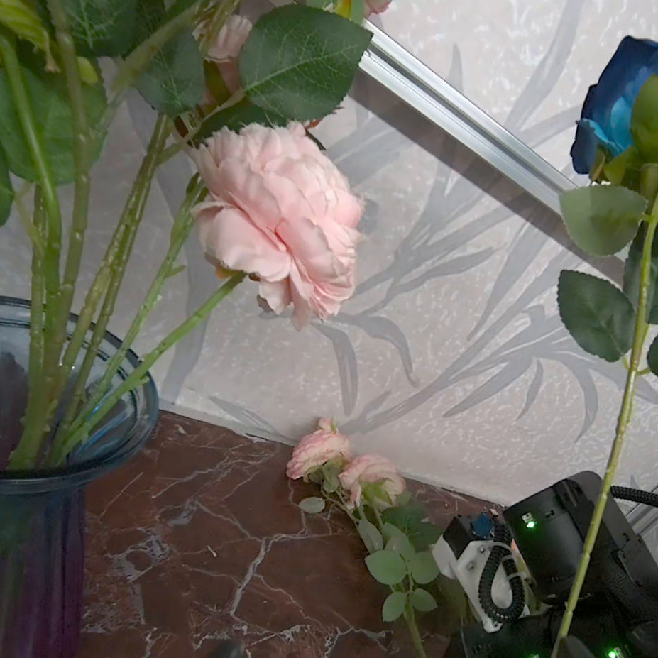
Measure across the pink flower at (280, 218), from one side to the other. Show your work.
Real size: about 5.8 cm
Edges: (222, 267), (339, 170)
Apparent size = sqrt((339 - 222)^2 + (267 - 170)^2) = 152 px
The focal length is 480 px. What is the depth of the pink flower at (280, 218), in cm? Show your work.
Distance from the camera = focal length * real size / apparent size = 480 * 5.8 / 152 = 18.3 cm
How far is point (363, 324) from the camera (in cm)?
56.2
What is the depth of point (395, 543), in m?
0.524
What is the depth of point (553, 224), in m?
0.538
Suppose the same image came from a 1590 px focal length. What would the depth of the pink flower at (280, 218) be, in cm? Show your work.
Distance from the camera = focal length * real size / apparent size = 1590 * 5.8 / 152 = 60.7 cm
